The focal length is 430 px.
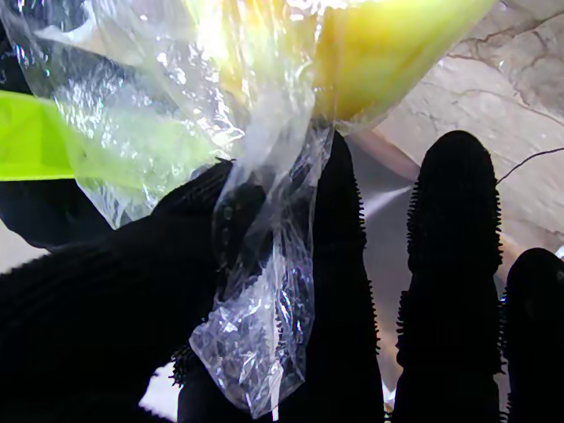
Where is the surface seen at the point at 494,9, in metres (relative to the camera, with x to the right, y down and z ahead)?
(0.095, -0.091, 0.186)

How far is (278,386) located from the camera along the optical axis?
103mm

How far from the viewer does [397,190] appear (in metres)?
0.580

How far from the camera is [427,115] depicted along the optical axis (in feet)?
1.280

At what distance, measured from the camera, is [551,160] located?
0.239 m

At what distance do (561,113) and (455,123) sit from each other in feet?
0.492

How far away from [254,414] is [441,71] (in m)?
0.265

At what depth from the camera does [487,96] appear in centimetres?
25.3

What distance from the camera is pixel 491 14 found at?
0.626 ft

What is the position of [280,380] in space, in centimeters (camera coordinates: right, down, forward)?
(0.0, 4.1, 10.3)

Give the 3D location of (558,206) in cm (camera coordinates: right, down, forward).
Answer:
(19.1, -0.4, 27.2)

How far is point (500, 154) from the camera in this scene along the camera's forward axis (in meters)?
0.302

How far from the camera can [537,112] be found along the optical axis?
0.211 metres

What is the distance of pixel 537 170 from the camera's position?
26.6 centimetres
